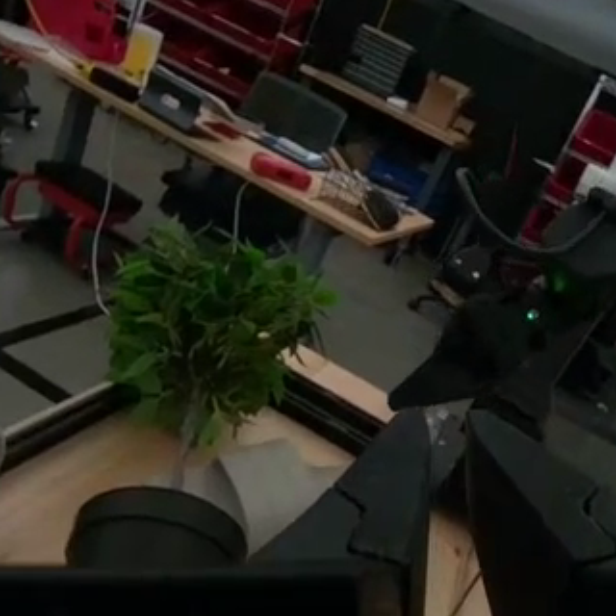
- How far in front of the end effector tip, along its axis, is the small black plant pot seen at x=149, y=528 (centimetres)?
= 22.6
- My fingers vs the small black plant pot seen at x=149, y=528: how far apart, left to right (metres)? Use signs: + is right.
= -0.162
